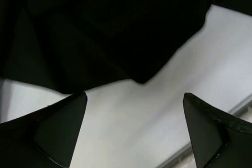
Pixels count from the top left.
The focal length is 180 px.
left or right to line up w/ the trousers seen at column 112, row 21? left
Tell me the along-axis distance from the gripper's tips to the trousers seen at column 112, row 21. about 5.5 centimeters
